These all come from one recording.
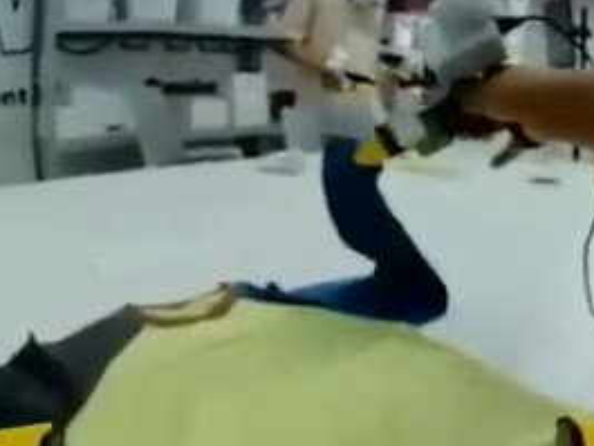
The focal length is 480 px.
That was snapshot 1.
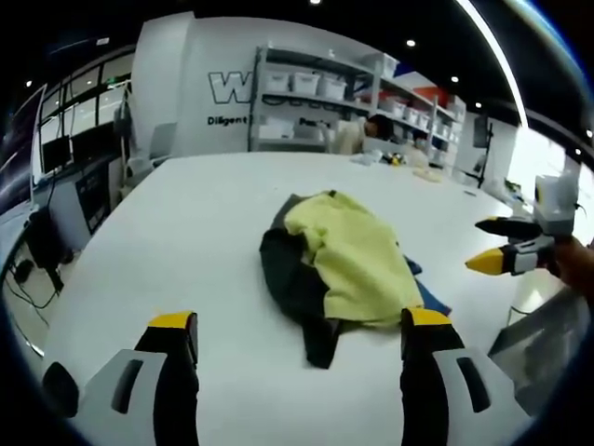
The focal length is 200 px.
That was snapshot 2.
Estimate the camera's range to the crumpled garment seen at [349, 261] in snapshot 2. around 0.229 meters
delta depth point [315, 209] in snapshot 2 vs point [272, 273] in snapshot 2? around 0.169 meters
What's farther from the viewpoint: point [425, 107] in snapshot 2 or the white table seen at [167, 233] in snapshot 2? point [425, 107] in snapshot 2
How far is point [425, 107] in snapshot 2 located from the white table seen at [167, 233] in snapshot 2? around 4.268 meters
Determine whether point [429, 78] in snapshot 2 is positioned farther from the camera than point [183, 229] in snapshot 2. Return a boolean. true
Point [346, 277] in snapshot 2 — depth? around 0.221 meters
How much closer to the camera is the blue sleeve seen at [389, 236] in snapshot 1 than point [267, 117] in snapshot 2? 1.613 meters
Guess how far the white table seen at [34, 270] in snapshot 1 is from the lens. around 0.572 meters
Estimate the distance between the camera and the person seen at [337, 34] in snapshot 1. around 1.722 meters
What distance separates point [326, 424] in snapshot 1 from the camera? around 0.338 meters
